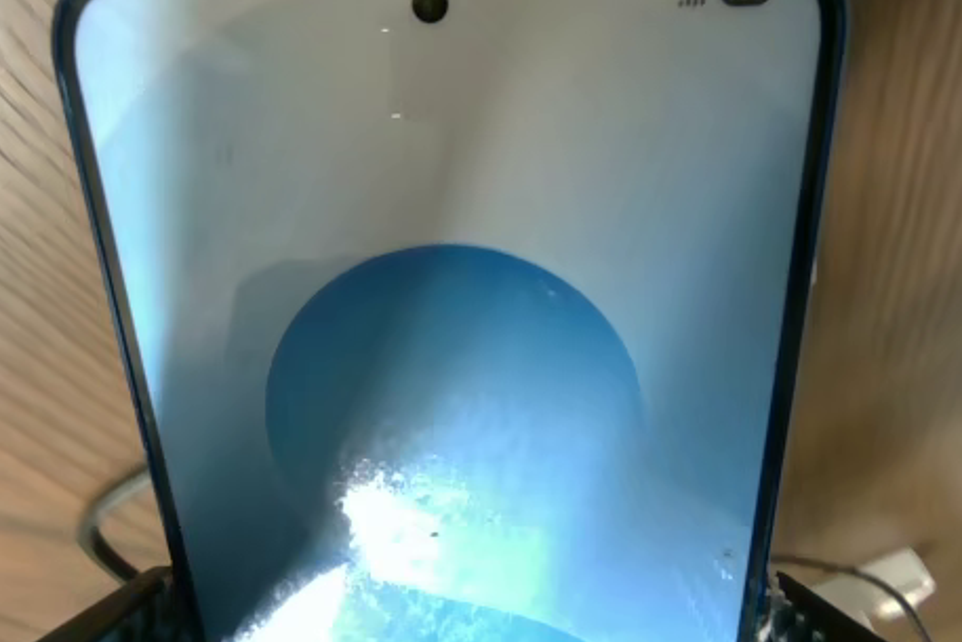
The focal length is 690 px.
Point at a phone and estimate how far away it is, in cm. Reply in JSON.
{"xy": [455, 194], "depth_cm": 6.8}
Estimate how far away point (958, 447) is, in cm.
36.4
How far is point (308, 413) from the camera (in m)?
0.078
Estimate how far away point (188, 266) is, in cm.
7.2
